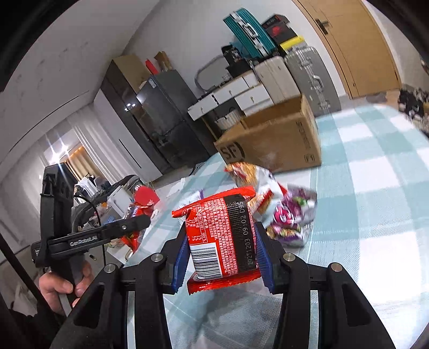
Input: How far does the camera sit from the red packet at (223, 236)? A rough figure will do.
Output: 10 centimetres.
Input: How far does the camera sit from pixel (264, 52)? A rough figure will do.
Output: 137 centimetres.
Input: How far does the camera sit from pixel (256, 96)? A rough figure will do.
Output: 174 centimetres.
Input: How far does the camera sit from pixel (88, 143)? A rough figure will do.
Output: 299 centimetres.
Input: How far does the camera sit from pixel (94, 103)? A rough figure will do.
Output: 290 centimetres.
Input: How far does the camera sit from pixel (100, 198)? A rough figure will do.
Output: 168 centimetres.
